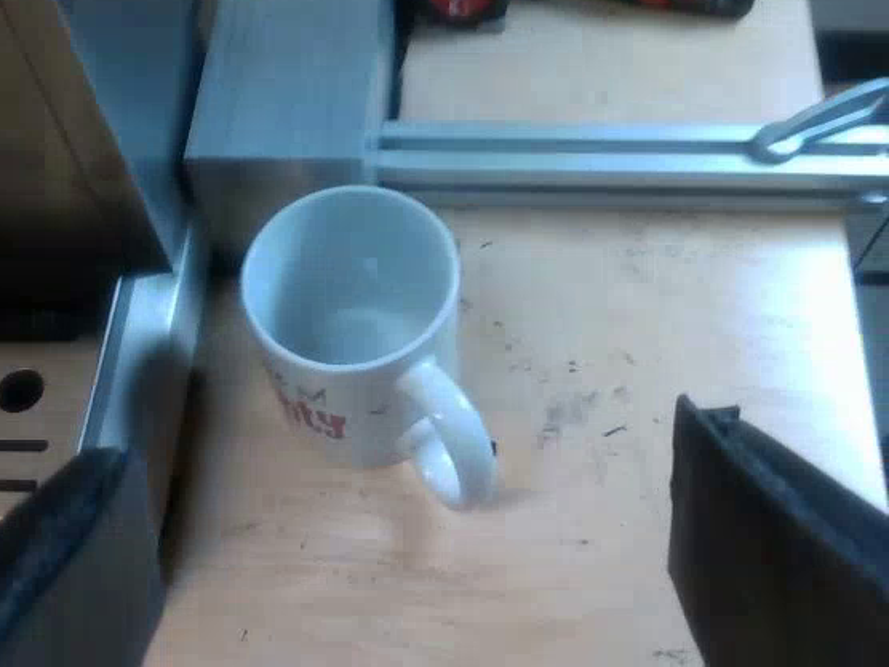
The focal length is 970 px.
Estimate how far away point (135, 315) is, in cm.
39.8
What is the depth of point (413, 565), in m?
0.394
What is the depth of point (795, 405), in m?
0.418
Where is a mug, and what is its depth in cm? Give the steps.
Position in the image: (346, 315)
Opposite edges: (332, 189), (385, 464)
Apparent size = sqrt((385 - 332)^2 + (464 - 189)^2) = 280 px
Real size ≈ 11.7 cm
Depth = focal length * real size / apparent size = 970 * 11.7 / 280 = 40.5 cm
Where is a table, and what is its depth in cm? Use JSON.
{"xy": [633, 363], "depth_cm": 43.3}
